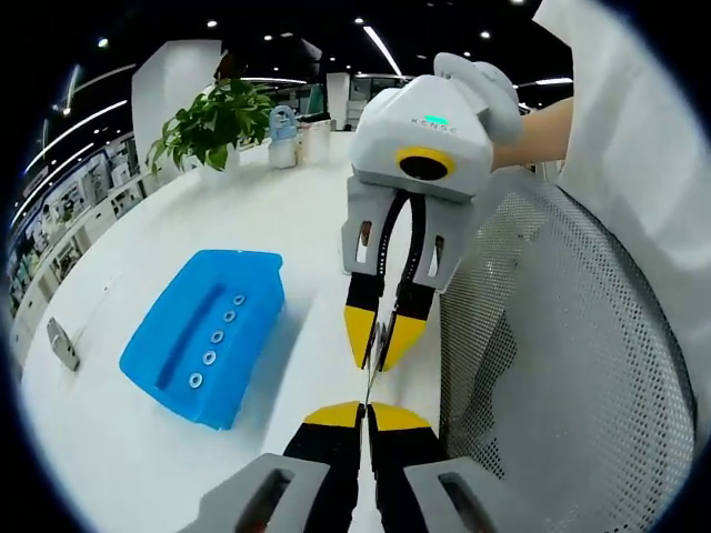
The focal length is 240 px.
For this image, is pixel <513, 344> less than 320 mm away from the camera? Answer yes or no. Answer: yes
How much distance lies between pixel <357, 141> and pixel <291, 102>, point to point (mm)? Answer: 6481 mm
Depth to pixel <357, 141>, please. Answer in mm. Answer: 88 mm
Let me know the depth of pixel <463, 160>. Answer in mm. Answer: 82 mm
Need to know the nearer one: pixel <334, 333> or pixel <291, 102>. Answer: pixel <334, 333>
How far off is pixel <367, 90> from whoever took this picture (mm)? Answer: 4386 mm
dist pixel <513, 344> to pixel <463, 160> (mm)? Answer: 153 mm
